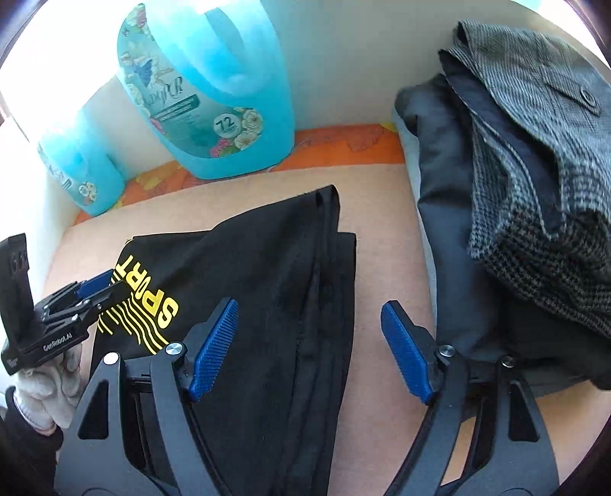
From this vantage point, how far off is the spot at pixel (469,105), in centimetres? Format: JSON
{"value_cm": 9.5}

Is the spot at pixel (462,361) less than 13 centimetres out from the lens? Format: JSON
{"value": true}

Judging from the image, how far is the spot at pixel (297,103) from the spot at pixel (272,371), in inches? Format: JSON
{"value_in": 9.9}

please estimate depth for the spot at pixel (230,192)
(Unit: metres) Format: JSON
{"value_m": 0.222}

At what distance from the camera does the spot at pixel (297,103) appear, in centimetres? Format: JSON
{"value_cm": 23.0}

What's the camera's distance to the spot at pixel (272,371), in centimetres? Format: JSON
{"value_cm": 10.7}

